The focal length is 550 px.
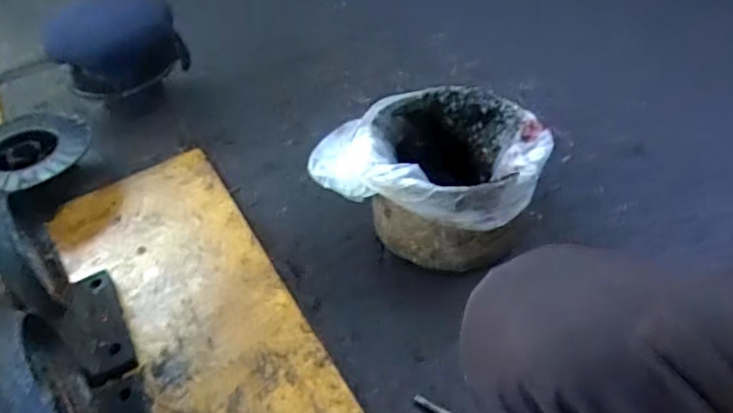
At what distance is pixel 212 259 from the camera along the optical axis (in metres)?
1.020

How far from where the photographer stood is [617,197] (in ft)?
3.670

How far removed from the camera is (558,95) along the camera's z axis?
1418mm

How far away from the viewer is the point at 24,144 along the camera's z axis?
3.870 feet

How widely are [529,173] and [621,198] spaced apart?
0.376 meters

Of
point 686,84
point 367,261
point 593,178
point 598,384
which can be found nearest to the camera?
point 598,384

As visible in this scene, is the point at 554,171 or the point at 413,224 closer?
the point at 413,224

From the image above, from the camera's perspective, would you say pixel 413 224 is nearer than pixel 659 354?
No

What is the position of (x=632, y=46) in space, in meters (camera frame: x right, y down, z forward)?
(0.676, -0.406, 1.408)

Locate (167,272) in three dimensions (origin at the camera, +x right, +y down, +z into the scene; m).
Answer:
(-0.370, 0.123, 1.014)

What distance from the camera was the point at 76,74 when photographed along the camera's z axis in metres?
1.361

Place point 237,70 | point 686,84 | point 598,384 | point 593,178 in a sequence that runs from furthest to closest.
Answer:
point 237,70 > point 686,84 > point 593,178 > point 598,384

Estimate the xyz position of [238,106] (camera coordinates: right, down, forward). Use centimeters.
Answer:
(-36.0, -28.1, 155.0)

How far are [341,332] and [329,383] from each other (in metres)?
0.095

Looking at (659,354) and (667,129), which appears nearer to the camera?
(659,354)

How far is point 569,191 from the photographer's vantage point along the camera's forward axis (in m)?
1.165

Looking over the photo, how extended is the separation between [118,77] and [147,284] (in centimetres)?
56.3

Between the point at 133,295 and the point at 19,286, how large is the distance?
1.020 ft

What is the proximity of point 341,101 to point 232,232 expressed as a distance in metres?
0.620

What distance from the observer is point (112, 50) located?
123.3 cm

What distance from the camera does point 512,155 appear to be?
2.925 feet

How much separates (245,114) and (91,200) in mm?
489

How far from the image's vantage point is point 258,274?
99.2cm
